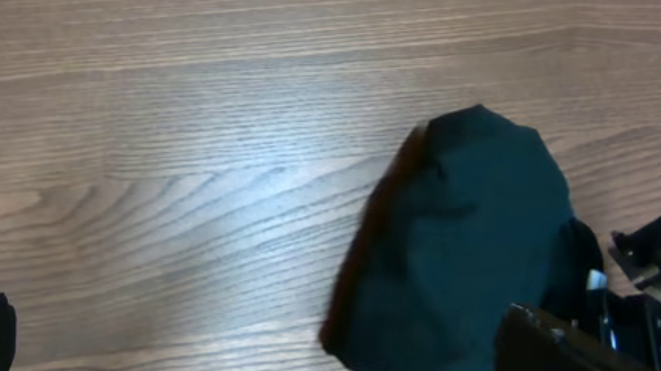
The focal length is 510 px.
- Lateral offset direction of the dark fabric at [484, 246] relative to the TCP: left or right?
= right
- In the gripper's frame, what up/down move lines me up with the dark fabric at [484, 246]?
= down 16.7 cm
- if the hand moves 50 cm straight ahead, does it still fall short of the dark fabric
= no
